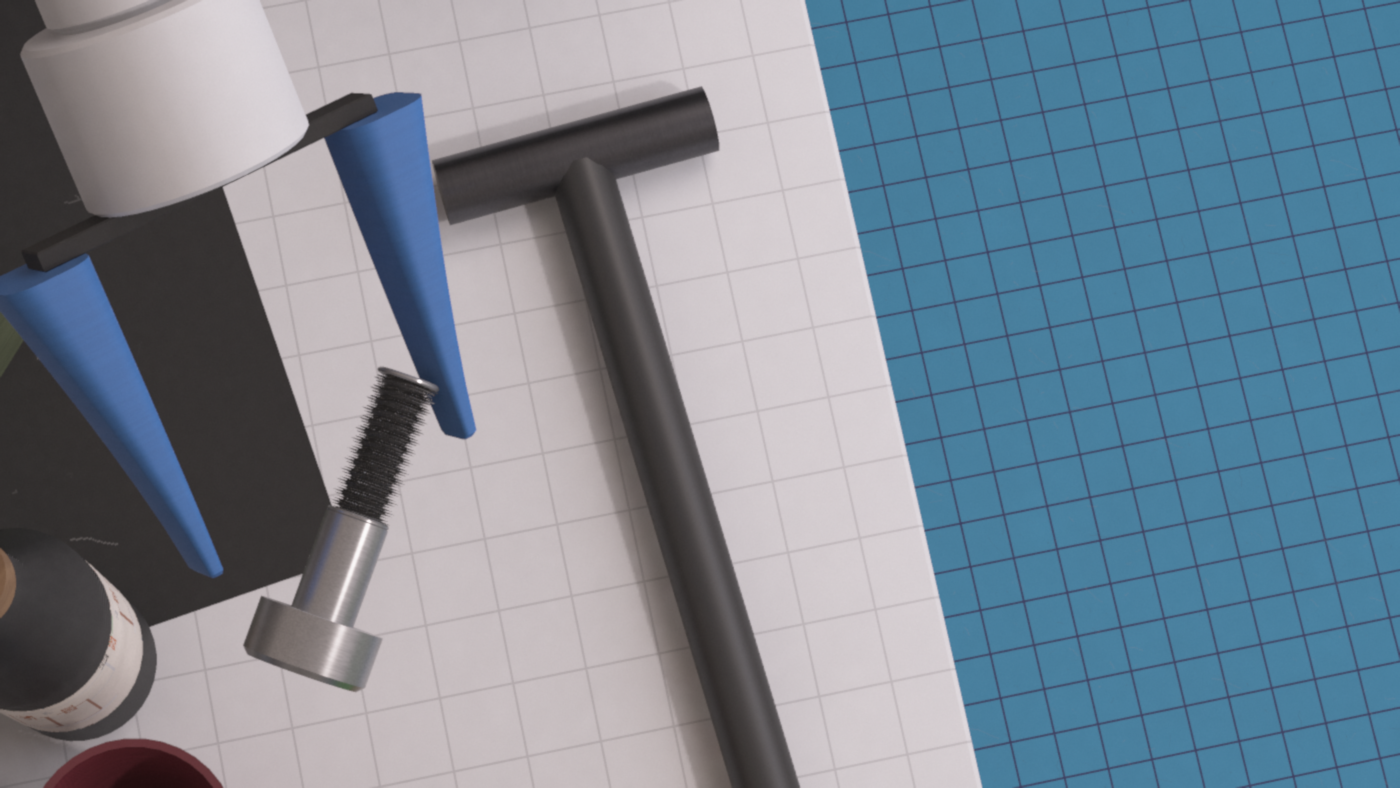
Q: Please report the distance between the lens and the spot at (x=798, y=146). (in cm) Round it. Don't use digits.
A: one hundred twenty centimetres
Q: How far off is the hammer at (x=644, y=382) from whoever took this picture? (in cm) Round it. Don't use digits.
A: one hundred sixteen centimetres
Q: Roughly how far is the bolt at (x=345, y=551) from the hammer at (x=644, y=382) in the actual scene? (in cm) Round it. Don't use digits.
A: twenty-nine centimetres
Q: between the bolt at (x=345, y=551) and the spot at (x=1154, y=516) which is further from camera
A: the spot at (x=1154, y=516)
